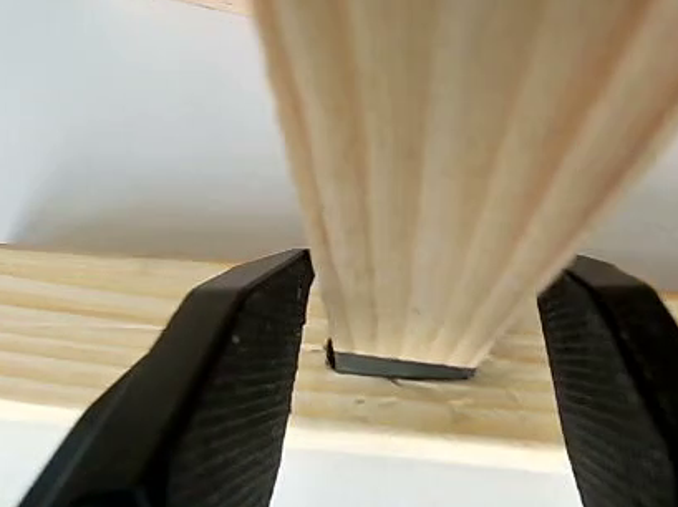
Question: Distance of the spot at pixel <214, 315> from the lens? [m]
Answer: about 0.070 m

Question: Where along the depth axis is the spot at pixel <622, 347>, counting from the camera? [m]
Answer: about 0.059 m

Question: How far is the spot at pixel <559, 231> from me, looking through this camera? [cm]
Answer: about 6.3 cm

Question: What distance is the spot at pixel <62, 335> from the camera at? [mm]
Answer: about 118 mm

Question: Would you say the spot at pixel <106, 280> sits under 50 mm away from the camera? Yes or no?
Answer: no

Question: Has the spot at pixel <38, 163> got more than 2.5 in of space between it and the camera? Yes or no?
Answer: yes

